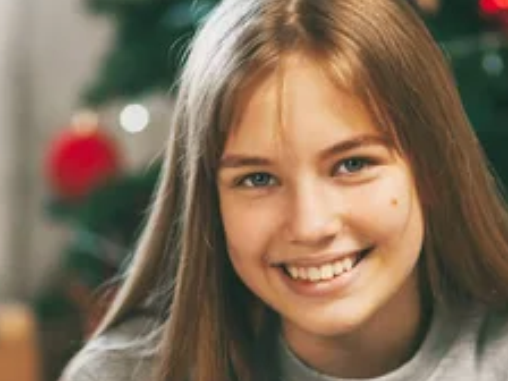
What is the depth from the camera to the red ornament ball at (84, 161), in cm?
290.6
